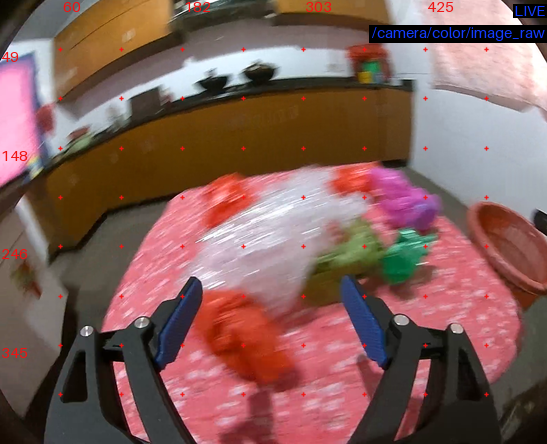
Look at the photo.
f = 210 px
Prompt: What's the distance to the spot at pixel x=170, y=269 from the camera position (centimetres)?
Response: I'd say 29.0 centimeters.

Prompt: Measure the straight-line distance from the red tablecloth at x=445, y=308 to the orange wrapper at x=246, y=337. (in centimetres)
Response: Approximately 21.7 centimeters.

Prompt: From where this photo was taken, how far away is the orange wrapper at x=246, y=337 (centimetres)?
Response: Depth: 13.6 centimeters.

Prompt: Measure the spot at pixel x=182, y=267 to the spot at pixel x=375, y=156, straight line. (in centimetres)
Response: That's roughly 184.5 centimeters.

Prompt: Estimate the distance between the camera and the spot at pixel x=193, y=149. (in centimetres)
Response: The camera is 151.4 centimeters from the spot at pixel x=193, y=149.

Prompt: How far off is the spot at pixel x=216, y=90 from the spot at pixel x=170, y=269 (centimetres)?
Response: Roughly 171.1 centimeters.

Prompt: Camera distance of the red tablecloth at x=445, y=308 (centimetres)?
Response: 16.7 centimeters, roughly.

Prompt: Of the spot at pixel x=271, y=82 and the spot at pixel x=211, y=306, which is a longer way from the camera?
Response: The spot at pixel x=271, y=82 is farther.

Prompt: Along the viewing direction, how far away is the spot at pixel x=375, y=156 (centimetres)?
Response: About 166.9 centimeters from the camera.

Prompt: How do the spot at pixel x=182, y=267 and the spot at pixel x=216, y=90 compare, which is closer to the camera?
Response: The spot at pixel x=182, y=267 sits closer.

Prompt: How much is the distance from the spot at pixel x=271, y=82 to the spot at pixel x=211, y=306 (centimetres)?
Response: I get 197.9 centimeters.

